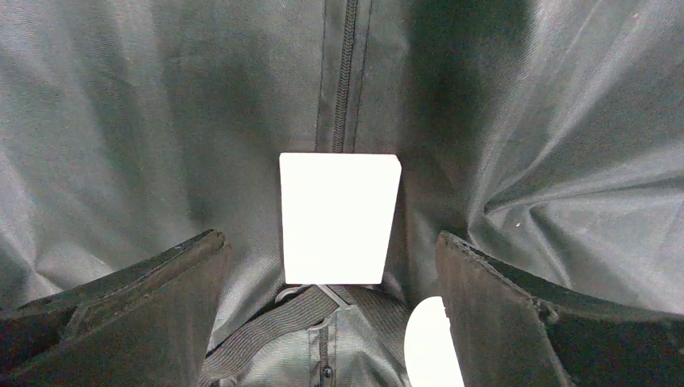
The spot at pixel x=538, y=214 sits 0.16 m from the camera.
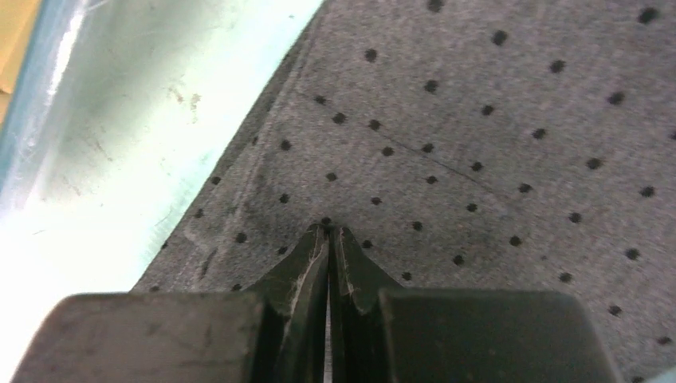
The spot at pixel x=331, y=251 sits 0.13 m from the camera.
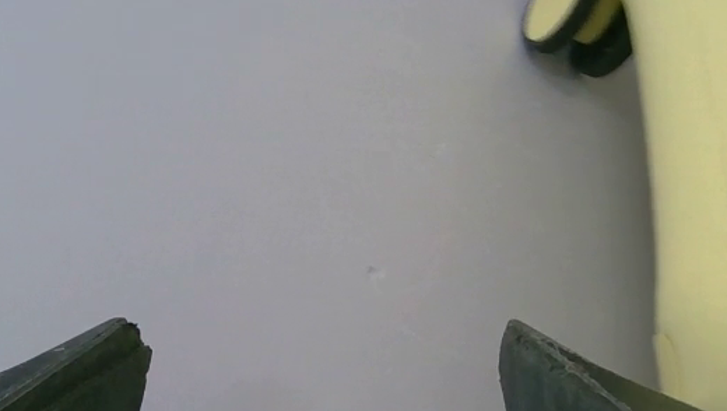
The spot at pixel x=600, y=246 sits 0.28 m from the camera.
